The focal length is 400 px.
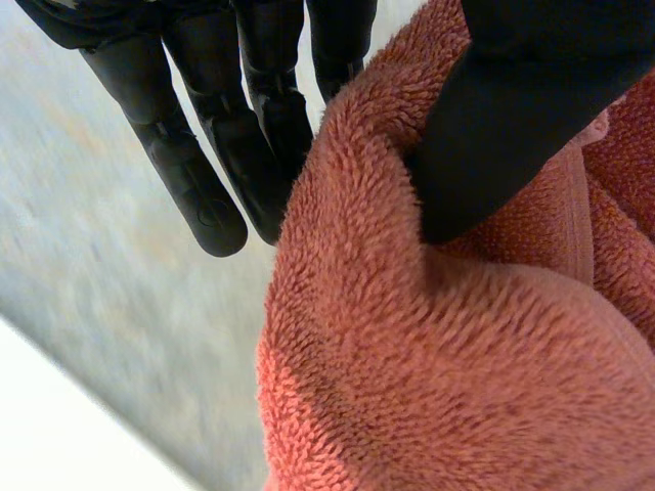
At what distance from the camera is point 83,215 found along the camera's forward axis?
1.583 ft

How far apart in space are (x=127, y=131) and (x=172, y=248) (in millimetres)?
158

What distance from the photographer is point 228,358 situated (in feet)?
1.567

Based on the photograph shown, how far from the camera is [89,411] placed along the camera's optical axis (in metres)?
0.417

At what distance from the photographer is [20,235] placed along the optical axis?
0.475 meters

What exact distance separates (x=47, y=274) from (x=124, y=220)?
108mm

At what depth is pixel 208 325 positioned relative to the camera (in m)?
0.480

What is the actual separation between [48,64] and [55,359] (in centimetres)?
36.2

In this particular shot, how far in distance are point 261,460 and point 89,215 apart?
1.176 ft

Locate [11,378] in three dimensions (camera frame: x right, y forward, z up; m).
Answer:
(-0.320, 0.402, -0.132)

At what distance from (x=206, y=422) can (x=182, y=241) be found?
0.710 ft

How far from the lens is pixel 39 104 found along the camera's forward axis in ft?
1.617

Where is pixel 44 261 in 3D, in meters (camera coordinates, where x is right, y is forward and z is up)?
(-0.338, 0.474, -0.015)

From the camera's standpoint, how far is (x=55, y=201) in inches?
18.98

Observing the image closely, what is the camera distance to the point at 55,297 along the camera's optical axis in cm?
47.0

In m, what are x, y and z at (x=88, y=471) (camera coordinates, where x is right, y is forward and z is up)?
(-0.216, 0.358, -0.200)

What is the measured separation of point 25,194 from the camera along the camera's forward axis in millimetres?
480

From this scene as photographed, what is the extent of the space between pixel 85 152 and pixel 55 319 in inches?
8.03
